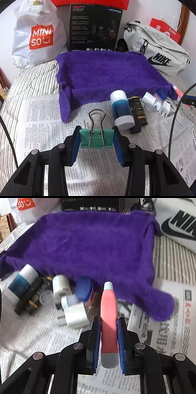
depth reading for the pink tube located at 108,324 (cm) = 11
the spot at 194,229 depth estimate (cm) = 18
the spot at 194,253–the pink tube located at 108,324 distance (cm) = 27
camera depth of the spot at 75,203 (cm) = 35
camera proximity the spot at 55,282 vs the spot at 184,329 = spot at 184,329
